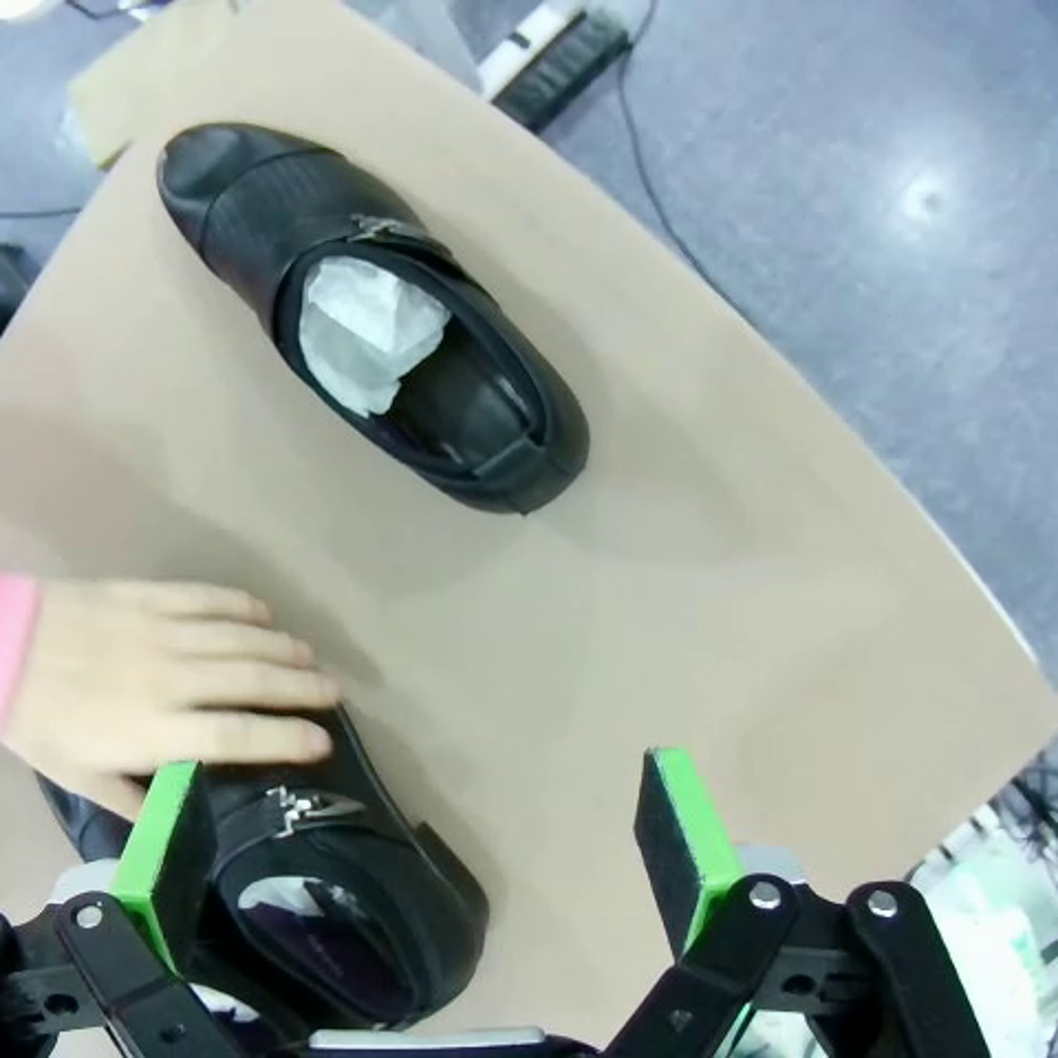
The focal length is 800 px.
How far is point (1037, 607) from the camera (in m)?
1.00
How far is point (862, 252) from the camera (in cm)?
103.4
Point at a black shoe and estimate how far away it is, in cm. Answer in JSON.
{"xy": [481, 419], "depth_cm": 32.8}
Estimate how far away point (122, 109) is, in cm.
114.4
